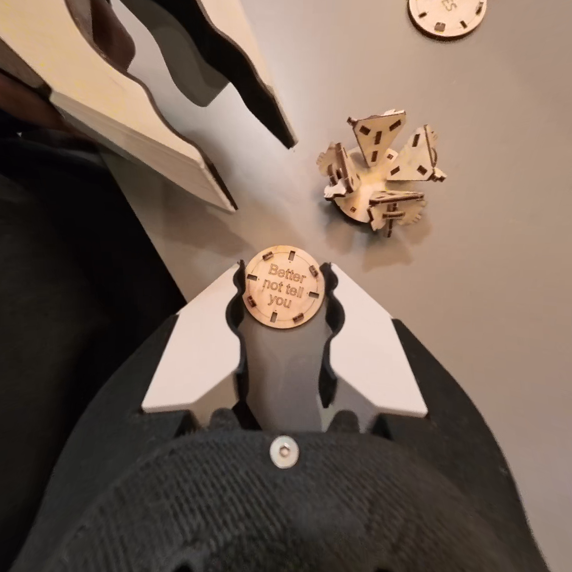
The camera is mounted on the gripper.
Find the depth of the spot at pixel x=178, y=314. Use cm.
9.3 centimeters
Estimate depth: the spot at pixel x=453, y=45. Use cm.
16.8 centimeters
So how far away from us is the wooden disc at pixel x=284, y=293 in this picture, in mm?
152 millimeters
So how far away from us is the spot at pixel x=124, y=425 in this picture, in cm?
5.8 centimeters
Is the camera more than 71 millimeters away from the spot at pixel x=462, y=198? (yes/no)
yes
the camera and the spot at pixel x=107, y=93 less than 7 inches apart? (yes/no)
yes
